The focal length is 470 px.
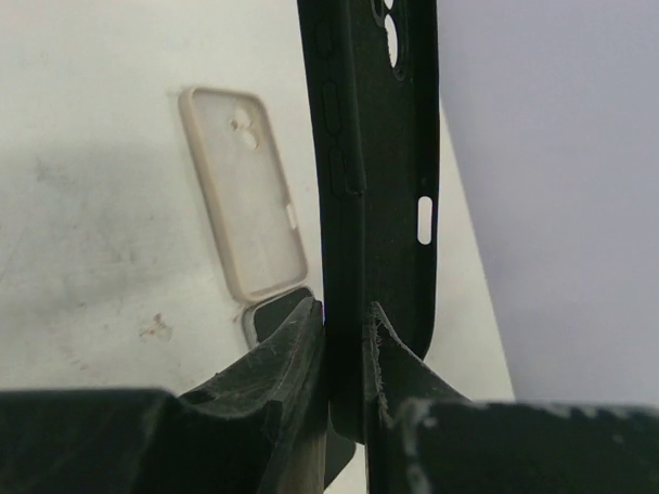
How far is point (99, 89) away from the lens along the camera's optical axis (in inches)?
10.77

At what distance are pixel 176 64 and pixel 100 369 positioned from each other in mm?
202

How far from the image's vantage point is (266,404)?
0.068 meters

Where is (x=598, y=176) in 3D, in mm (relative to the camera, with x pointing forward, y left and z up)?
(685, -410, 108)

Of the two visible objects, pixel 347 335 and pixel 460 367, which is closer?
pixel 347 335

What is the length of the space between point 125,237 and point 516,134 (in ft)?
2.148

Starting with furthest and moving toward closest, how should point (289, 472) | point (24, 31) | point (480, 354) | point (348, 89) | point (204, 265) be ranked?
point (480, 354) > point (204, 265) > point (24, 31) > point (348, 89) > point (289, 472)

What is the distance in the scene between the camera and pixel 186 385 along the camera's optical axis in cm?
27.8

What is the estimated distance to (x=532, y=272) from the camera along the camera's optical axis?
0.755m

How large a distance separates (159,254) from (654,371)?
0.740 meters

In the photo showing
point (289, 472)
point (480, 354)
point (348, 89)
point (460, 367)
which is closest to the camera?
point (289, 472)

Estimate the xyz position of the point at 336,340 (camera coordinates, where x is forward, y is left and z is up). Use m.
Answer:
(0.119, -0.002, -0.024)

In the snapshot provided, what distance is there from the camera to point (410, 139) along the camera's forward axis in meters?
0.165

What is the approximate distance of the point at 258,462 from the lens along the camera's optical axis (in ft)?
0.184

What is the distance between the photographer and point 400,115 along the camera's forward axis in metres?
0.155

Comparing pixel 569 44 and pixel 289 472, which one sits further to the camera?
pixel 569 44

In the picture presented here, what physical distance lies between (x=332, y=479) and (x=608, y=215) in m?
0.583

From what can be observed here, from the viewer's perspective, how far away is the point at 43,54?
25.3 centimetres

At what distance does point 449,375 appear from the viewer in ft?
1.856

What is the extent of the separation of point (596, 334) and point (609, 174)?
251 millimetres

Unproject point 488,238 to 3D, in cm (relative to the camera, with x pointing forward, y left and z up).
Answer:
(78.6, -27.3, 1.4)

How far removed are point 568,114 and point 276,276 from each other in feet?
1.895

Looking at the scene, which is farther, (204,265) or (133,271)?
(204,265)
